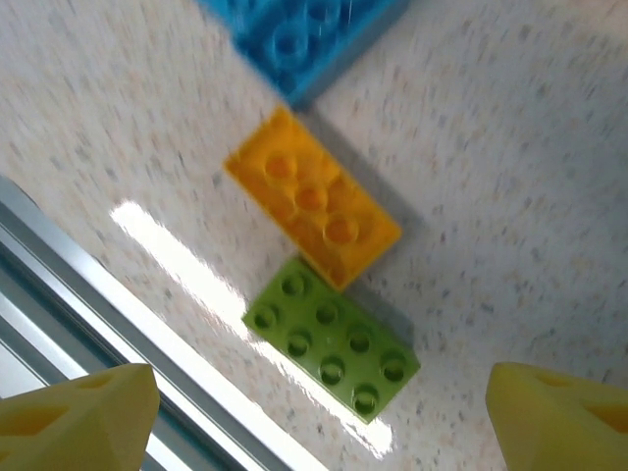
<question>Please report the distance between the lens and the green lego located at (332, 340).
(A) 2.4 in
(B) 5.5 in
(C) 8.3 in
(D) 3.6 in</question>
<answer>(B) 5.5 in</answer>
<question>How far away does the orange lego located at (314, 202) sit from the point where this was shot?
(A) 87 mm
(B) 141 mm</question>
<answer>(B) 141 mm</answer>
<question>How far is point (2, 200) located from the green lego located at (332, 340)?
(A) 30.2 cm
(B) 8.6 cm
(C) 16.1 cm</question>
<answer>(C) 16.1 cm</answer>
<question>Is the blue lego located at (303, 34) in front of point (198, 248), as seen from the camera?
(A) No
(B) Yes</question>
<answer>(B) Yes</answer>
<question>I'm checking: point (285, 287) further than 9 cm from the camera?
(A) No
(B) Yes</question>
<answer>(B) Yes</answer>
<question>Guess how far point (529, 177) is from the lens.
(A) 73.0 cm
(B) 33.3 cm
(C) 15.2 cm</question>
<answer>(C) 15.2 cm</answer>
